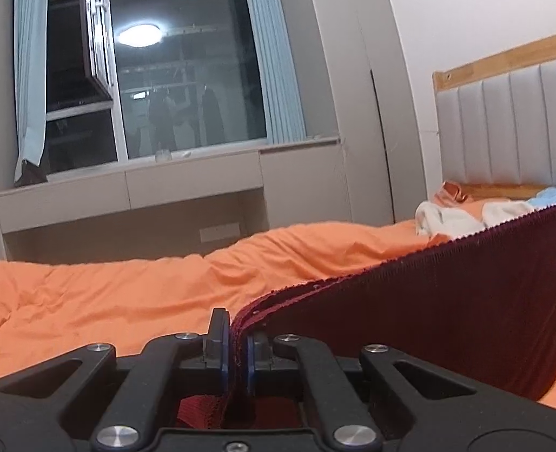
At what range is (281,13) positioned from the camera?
8.094 feet

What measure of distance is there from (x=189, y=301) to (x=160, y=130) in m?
1.944

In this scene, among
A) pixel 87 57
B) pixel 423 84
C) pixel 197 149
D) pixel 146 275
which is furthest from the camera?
pixel 197 149

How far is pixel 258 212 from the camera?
214.6 centimetres

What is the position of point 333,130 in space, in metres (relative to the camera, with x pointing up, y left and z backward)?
(0.539, -0.318, -2.225)

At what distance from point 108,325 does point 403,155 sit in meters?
1.891

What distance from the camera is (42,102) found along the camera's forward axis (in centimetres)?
201.2

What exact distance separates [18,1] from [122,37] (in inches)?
32.47

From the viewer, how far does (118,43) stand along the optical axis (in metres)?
2.507

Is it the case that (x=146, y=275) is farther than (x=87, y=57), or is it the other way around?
(x=87, y=57)

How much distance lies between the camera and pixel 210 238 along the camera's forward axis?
218.3cm

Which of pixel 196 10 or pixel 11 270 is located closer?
pixel 11 270

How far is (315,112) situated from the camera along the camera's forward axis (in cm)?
238.9

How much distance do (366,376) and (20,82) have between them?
2.625m

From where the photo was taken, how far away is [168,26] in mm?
2611

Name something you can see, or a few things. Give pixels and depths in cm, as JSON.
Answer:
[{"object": "orange bed cover", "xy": [103, 299], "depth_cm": 109.0}]

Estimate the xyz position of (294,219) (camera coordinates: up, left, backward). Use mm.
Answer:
(35, -87, -2121)

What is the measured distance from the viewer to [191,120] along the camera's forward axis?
9.002 feet
